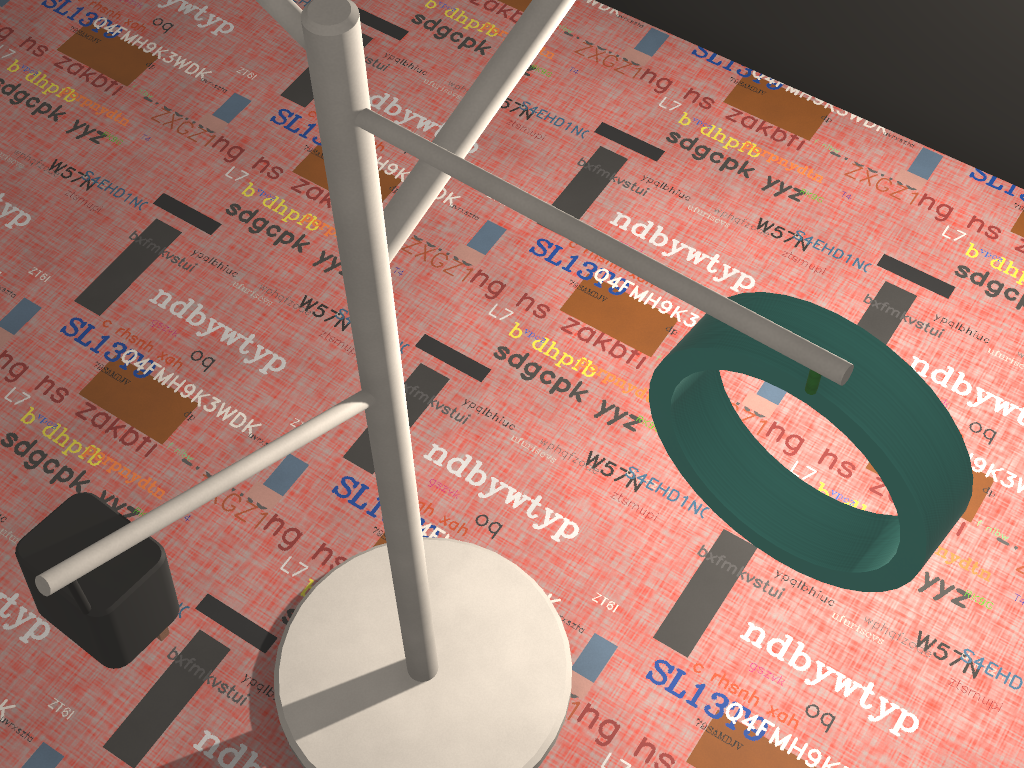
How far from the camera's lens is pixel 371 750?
76.8 centimetres

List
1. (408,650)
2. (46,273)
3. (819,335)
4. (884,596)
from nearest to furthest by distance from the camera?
(819,335) < (408,650) < (884,596) < (46,273)

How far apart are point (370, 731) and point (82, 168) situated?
0.438m

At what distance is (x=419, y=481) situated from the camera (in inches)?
34.21

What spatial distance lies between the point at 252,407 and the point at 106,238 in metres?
0.163

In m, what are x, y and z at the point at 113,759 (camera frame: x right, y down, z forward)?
(-0.201, 0.190, 0.781)

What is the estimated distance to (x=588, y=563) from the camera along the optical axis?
2.755 ft

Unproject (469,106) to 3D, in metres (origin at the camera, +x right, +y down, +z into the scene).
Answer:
(-0.014, -0.092, 0.513)

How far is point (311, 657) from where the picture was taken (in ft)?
2.611

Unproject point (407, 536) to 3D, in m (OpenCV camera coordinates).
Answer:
(-0.044, 0.065, 0.658)

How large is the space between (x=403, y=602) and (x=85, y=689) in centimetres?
20.2

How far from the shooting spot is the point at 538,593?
815 millimetres

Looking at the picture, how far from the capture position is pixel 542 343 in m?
0.921

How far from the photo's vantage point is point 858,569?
44.2cm

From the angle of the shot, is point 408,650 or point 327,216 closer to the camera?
point 408,650

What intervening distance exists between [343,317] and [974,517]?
383 mm

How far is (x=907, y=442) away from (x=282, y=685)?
0.469 m

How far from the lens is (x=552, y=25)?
1.700 ft

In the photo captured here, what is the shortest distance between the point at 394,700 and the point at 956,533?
32.0 centimetres

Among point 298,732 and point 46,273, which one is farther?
point 46,273

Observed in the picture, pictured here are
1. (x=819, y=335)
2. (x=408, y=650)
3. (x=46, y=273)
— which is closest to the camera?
(x=819, y=335)

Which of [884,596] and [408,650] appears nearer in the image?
[408,650]

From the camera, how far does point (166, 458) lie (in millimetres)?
879
